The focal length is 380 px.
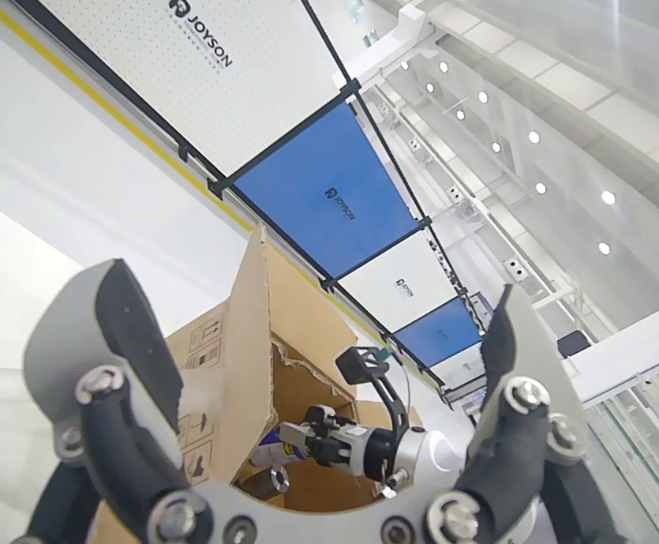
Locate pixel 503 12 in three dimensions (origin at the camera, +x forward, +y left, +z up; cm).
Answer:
(596.6, -281.2, 421.7)

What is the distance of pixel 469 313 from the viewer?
446.6cm

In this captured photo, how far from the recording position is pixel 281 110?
227.9 cm

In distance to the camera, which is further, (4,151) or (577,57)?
(577,57)

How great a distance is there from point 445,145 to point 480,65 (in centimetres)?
150.9

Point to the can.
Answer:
[271,454]

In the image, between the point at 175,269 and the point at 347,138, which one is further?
the point at 347,138

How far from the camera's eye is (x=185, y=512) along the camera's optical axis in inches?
2.40

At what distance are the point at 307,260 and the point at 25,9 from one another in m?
2.338

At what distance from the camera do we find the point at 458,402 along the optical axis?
5492 millimetres

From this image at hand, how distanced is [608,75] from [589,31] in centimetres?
68.1

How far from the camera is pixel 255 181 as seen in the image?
8.440 ft

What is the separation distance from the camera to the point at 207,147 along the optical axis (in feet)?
7.554

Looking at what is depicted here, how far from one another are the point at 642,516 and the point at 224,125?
7.987 meters

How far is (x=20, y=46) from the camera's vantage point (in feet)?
5.005

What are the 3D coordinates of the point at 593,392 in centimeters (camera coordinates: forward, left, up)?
(519.9, -365.1, -166.7)

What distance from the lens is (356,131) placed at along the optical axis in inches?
98.79

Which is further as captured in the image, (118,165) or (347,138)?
(347,138)
